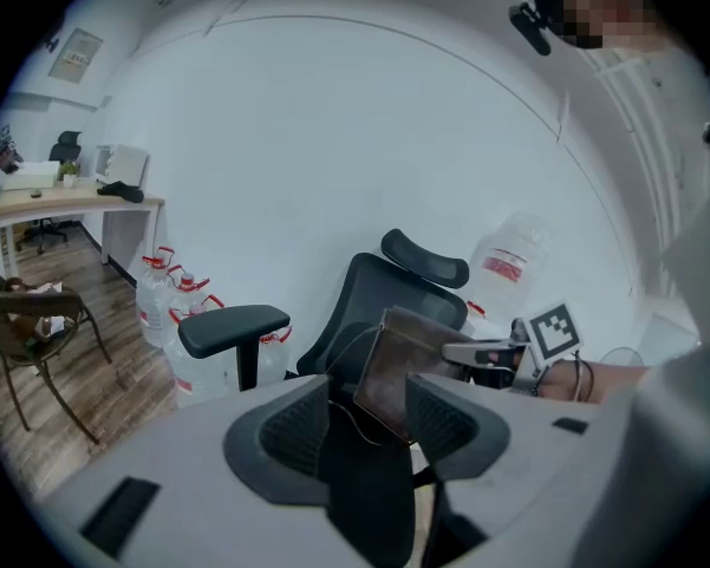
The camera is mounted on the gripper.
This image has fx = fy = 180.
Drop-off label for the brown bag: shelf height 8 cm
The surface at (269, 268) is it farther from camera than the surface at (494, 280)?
Yep.

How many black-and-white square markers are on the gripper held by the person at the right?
One marker

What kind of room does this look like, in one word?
Office

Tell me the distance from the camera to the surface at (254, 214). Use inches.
About 29.5 in.

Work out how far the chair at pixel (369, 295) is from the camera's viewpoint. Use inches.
About 27.7 in.

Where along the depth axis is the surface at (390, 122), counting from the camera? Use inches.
About 24.3 in.

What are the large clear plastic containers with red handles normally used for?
They are normally used for storing and carrying drinking water.

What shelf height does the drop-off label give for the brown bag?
The label gives a shelf height of 8 cm.

